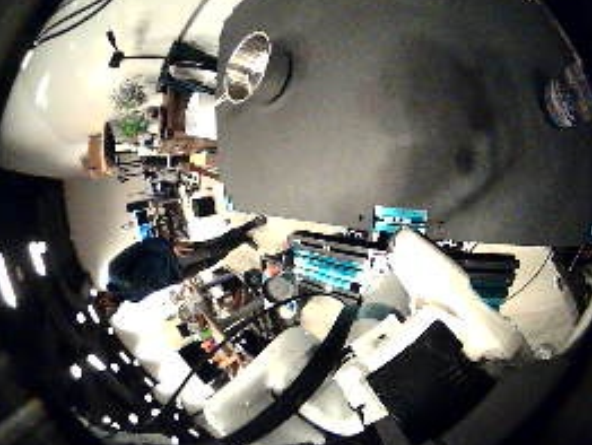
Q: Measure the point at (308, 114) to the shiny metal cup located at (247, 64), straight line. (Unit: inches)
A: Somewhere around 9.7 inches.
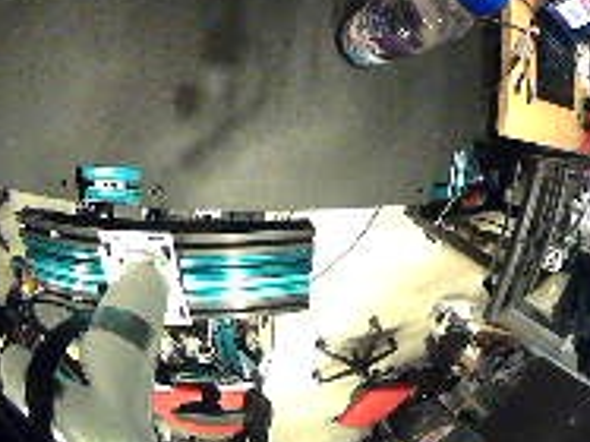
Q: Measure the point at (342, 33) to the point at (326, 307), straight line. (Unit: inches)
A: Somewhere around 60.6 inches.
